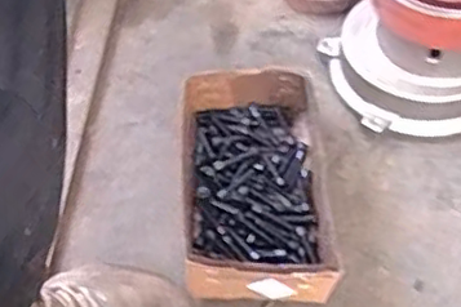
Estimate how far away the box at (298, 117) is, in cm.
77.1
